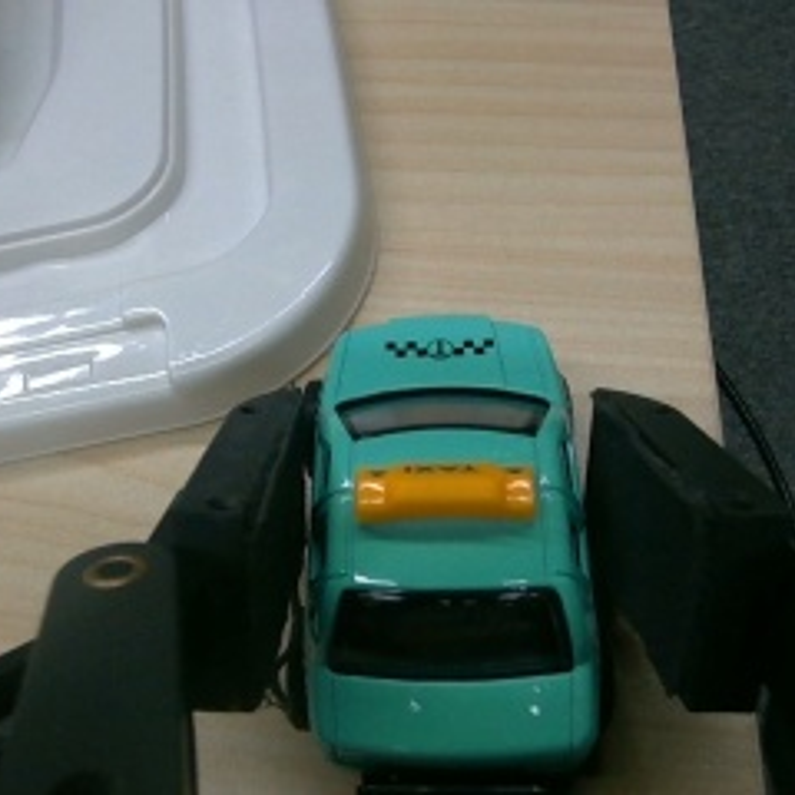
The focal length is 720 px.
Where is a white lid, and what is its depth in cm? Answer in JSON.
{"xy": [14, 250], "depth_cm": 13.4}
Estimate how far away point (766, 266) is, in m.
0.880
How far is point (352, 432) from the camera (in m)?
0.091
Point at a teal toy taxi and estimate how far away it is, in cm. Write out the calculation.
Pixel: (448, 561)
Endpoints: (306, 546), (584, 546)
Apparent size = 584 - 306 = 278 px
Real size ≈ 3.3 cm
Distance from the camera = focal length * real size / apparent size = 720 * 3.3 / 278 = 8.5 cm
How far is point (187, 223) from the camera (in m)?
0.139
